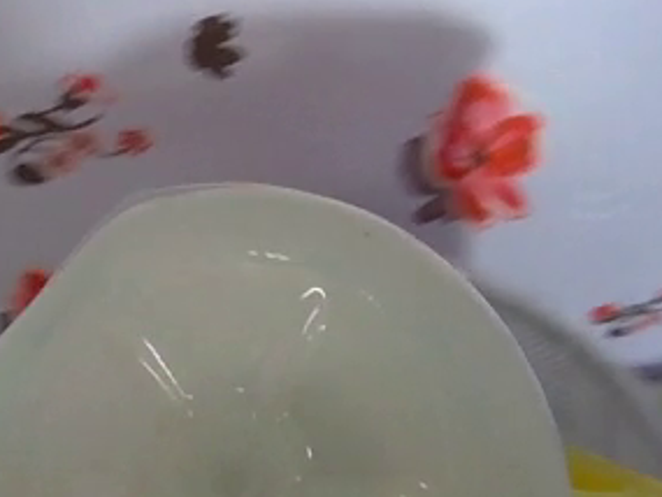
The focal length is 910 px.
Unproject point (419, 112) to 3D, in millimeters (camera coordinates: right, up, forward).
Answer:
(52, 82, 544)

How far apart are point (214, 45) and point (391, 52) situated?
0.101 metres

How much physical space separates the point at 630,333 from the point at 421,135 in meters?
0.238

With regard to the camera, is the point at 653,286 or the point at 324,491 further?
the point at 653,286

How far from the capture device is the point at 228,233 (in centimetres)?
7.9

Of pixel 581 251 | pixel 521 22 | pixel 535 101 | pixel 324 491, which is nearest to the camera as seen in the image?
pixel 324 491

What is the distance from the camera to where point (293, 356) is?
7.5 centimetres

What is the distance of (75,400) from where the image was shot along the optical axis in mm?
73

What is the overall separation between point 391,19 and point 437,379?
17.61 inches

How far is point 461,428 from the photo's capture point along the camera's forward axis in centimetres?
7.4

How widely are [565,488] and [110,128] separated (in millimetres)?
505

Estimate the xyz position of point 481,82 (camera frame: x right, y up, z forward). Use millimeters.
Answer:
(87, 97, 531)

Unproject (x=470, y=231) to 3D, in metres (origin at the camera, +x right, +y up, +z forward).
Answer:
(0.091, 0.013, 0.611)

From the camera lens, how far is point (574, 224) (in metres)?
0.607

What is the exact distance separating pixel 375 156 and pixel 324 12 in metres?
0.107

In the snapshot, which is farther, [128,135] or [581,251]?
[581,251]

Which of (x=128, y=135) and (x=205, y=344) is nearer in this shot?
(x=205, y=344)

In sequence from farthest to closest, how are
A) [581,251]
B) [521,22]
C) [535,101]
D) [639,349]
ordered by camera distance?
[639,349], [581,251], [535,101], [521,22]

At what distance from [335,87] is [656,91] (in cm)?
18.5

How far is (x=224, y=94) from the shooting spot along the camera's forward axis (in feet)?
1.746

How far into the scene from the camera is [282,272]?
7.7 centimetres

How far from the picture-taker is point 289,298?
3.01 inches

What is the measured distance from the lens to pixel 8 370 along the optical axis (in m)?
0.074
